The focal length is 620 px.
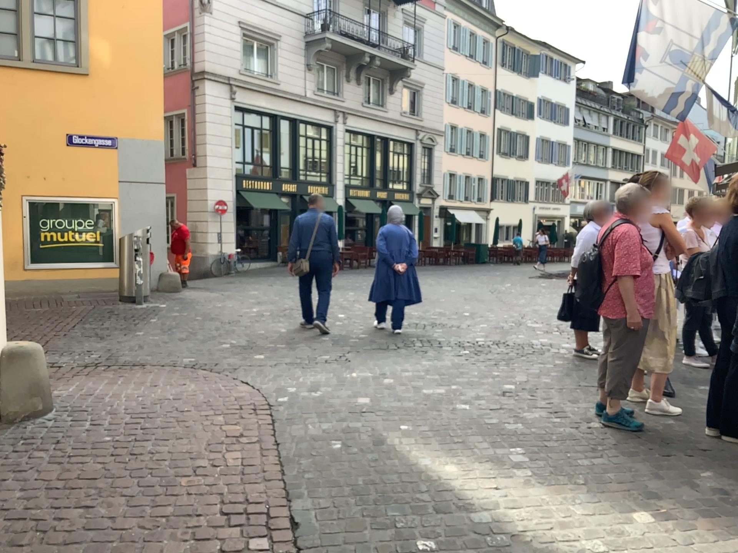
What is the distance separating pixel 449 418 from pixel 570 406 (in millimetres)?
892

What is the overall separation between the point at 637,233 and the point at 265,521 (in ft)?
9.11

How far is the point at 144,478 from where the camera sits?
3229 millimetres

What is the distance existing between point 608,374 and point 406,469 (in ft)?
5.23

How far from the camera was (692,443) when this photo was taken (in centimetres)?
367

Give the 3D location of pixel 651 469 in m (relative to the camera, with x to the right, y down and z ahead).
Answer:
(1.54, 1.03, 3.30)

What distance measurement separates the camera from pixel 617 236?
3.87 meters

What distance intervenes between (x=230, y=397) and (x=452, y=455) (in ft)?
6.20

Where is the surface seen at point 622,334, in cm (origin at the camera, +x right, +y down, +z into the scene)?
(166, 37, 395)

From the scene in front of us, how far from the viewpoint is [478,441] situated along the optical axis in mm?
3750

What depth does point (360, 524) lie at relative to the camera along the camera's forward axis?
279 cm

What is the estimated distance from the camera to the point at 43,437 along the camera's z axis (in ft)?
12.2

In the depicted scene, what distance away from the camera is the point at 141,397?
4.57m

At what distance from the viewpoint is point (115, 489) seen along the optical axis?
3084mm

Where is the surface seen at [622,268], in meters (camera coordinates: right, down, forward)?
(1.62, -0.06, 3.86)

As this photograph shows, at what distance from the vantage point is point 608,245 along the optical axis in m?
3.95
